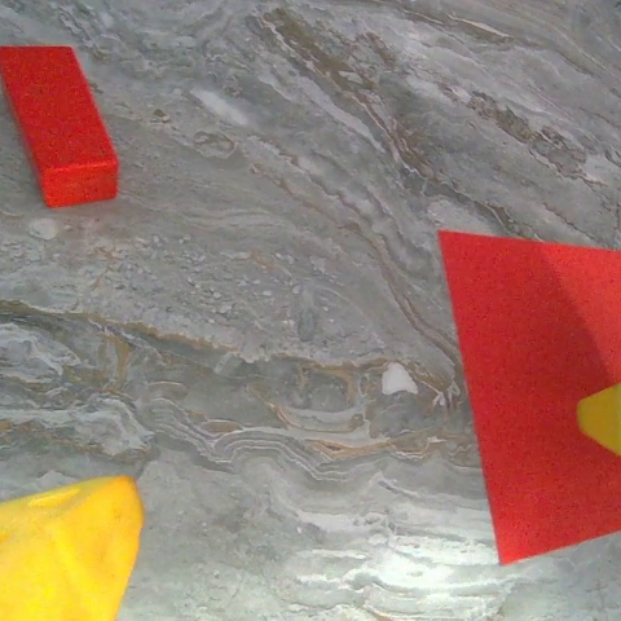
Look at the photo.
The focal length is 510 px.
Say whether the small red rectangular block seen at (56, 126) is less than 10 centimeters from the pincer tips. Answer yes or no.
No
